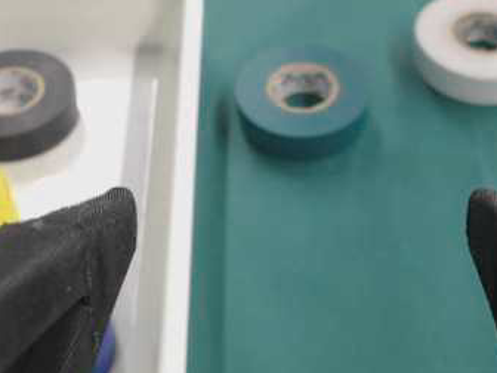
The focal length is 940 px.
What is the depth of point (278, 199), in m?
0.468
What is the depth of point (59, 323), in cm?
14.0
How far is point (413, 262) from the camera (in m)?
0.443
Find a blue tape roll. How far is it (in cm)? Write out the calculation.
Location: (299, 95)
Edge pixels: (237, 102), (366, 102)
Size in the image = 366 − 237 = 129 px
True size ≈ 6.7 cm
Depth = focal length × true size / size in the image = 940 × 6.7 / 129 = 48.8 cm
